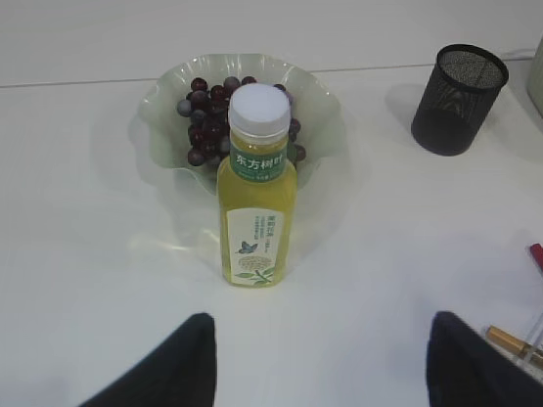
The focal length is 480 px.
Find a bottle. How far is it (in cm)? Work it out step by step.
Position in the image: (257, 190)
Edge pixels: (217, 185), (295, 185)
Apparent size = 295 - 217 = 78 px
Real size: about 5.9 cm
Depth = focal length * real size / apparent size = 480 * 5.9 / 78 = 36.3 cm
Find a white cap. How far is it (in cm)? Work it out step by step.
Position in the image: (259, 113)
Edge pixels: (229, 110), (290, 110)
Apparent size = 290 - 229 = 61 px
Real size: about 3.9 cm
Depth = focal length * real size / apparent size = 480 * 3.9 / 61 = 30.7 cm
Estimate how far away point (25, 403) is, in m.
0.378
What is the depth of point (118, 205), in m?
0.497
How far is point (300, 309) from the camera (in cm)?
45.3
